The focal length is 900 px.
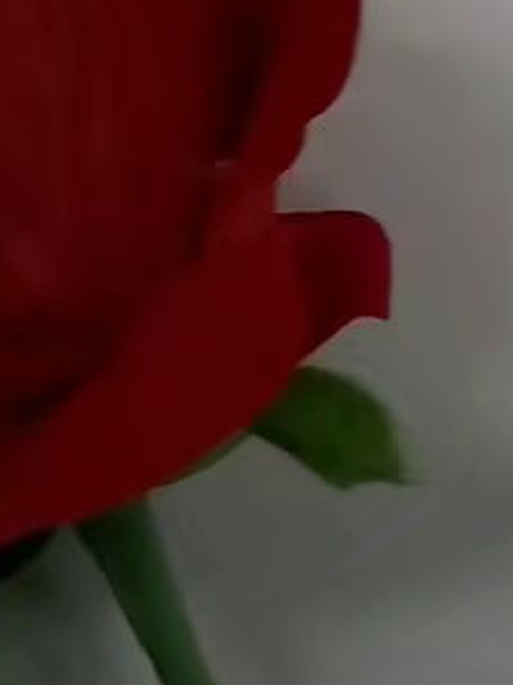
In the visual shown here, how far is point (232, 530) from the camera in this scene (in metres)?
0.121

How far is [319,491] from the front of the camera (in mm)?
120

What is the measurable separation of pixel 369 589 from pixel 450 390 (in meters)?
0.027

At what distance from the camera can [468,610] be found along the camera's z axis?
11.9cm

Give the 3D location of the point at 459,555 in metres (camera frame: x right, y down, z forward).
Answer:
(0.026, 0.027, 0.118)

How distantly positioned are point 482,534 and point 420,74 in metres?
0.060

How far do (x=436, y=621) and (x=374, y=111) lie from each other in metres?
0.066

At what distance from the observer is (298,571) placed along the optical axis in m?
0.121

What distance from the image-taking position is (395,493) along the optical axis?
119 mm

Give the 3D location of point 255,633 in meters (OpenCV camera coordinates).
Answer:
(0.000, 0.037, 0.122)

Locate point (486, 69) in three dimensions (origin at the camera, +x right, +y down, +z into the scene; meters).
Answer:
(0.031, -0.036, 0.115)

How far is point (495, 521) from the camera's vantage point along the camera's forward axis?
0.118 meters

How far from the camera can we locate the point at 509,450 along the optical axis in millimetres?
117

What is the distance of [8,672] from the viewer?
0.126 m

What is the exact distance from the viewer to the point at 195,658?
0.118 meters

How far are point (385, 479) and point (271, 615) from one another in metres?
0.023
